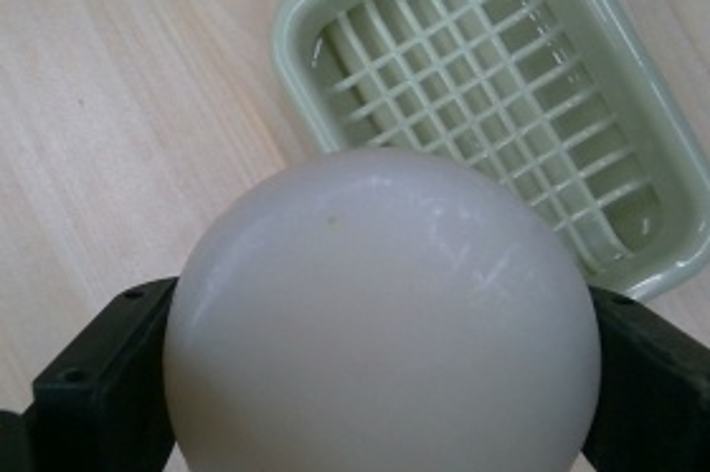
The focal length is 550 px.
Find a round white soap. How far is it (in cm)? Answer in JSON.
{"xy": [384, 336], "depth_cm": 7.2}
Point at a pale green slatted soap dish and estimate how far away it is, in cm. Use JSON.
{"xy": [477, 64], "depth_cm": 15.9}
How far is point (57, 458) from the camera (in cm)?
6.7
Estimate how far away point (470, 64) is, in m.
0.159
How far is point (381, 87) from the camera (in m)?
0.165
